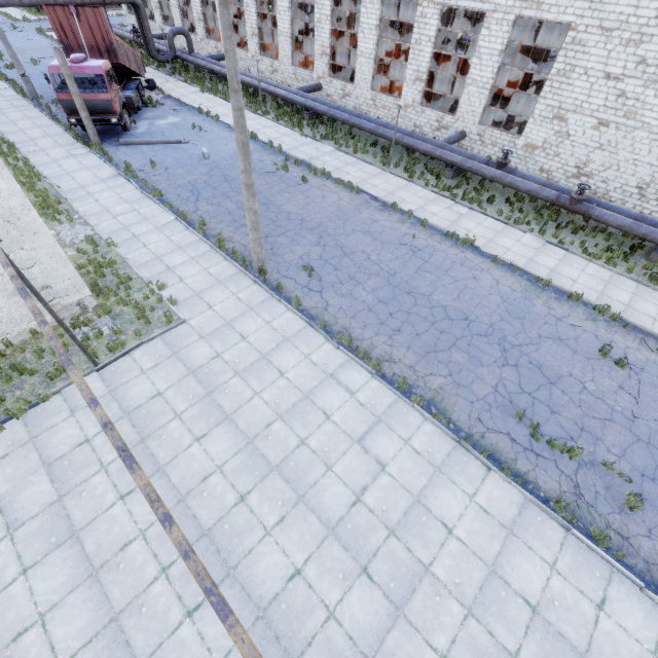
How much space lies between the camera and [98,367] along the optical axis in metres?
9.95

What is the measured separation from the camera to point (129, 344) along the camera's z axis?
422 inches

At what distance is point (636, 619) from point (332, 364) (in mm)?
8819

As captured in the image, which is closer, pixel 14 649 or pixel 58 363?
pixel 14 649

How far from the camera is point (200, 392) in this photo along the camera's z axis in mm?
9742

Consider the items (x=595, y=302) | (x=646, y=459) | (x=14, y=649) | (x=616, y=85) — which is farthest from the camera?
(x=616, y=85)

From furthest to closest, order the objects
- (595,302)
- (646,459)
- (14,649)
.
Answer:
(595,302)
(646,459)
(14,649)

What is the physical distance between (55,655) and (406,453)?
8124mm

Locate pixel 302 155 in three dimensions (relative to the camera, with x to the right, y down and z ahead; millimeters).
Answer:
(-1666, -11008, 20906)

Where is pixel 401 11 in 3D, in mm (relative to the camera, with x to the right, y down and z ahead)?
(12055, -52752, 54719)

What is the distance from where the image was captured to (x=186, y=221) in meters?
15.5

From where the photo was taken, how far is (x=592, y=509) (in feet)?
26.8

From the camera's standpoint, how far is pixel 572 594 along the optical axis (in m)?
7.05

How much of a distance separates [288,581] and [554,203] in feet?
64.1

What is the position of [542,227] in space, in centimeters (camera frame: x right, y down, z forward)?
(1040, -493, 1603)

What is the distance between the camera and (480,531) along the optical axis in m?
7.75

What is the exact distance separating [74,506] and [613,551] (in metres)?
12.5

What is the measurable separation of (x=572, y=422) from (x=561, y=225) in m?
11.3

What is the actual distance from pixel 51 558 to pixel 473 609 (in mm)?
8904

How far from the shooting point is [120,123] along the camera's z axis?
20.4 metres

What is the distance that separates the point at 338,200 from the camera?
688 inches

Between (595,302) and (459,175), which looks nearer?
(595,302)

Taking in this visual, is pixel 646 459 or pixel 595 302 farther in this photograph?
pixel 595 302
